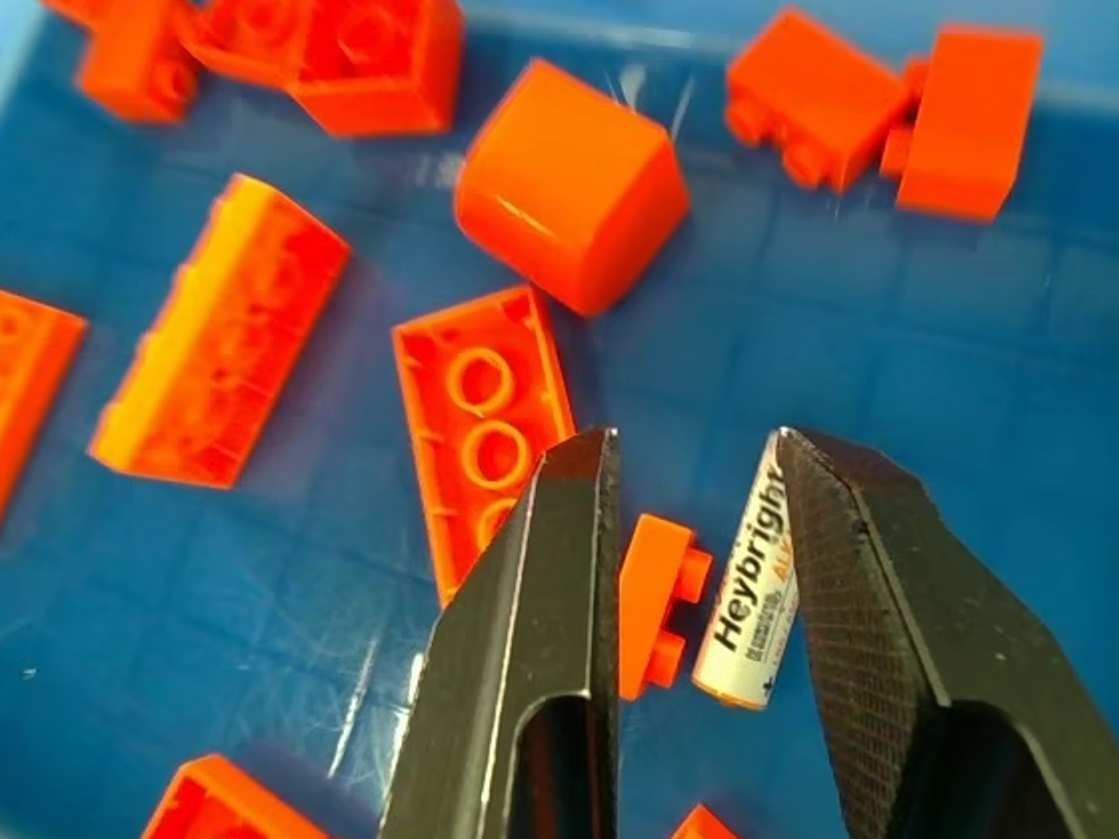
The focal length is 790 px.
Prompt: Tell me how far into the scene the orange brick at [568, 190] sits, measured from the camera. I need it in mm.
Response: 146

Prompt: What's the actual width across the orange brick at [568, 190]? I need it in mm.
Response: 42

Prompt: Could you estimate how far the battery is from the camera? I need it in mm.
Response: 141

